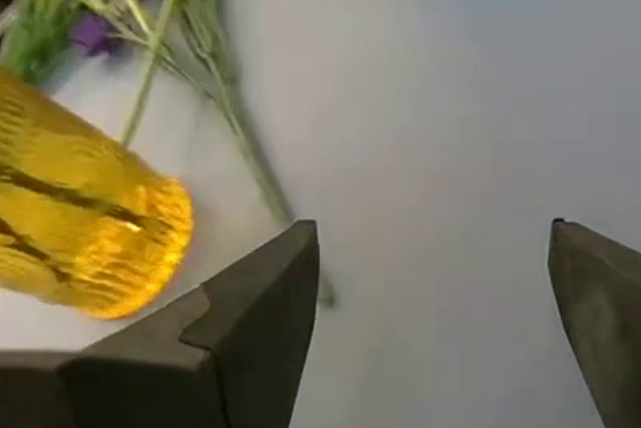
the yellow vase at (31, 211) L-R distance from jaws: Left: 12.1 centimetres.
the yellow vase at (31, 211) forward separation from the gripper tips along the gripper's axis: 4.6 centimetres.
